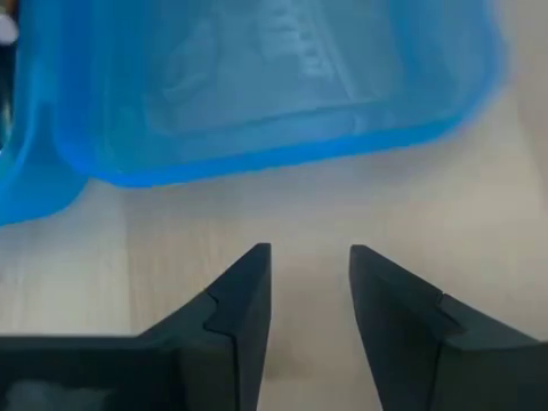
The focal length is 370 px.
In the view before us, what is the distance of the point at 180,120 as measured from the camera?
0.467ft

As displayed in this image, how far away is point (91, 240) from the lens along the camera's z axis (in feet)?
0.500

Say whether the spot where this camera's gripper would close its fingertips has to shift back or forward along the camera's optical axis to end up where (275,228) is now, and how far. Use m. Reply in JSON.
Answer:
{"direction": "forward", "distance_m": 0.022}

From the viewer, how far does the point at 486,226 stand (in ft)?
0.365

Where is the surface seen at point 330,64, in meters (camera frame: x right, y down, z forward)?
(0.021, -0.051, 0.132)

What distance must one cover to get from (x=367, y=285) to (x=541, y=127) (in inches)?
3.16

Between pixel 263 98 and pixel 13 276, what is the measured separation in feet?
0.434

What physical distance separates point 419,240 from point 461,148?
3.4 centimetres

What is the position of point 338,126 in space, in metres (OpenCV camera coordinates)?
(0.022, -0.027, 0.123)

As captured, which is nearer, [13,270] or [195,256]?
[195,256]

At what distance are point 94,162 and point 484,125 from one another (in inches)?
5.15

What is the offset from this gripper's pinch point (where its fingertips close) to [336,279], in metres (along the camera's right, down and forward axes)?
(0.008, 0.005, 0.012)

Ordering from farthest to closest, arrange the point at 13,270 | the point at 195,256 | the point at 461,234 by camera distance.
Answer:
the point at 13,270, the point at 195,256, the point at 461,234

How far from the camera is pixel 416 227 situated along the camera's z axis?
0.117 metres

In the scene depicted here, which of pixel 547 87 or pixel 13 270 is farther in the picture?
pixel 13 270

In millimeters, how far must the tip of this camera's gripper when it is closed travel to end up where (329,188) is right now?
32

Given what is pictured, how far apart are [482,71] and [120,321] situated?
0.156m

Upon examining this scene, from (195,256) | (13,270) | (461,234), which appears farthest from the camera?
(13,270)

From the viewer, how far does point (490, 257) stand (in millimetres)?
109

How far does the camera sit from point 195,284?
5.27 inches

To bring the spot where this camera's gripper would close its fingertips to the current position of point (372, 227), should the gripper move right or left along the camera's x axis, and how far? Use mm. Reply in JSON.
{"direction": "right", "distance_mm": 20}

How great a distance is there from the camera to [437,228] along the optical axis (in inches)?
4.54

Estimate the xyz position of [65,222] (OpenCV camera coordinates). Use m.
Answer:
(-0.090, 0.007, 0.159)

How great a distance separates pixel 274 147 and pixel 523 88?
0.084 metres

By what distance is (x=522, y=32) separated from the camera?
12.3cm

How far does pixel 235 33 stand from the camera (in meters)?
0.146
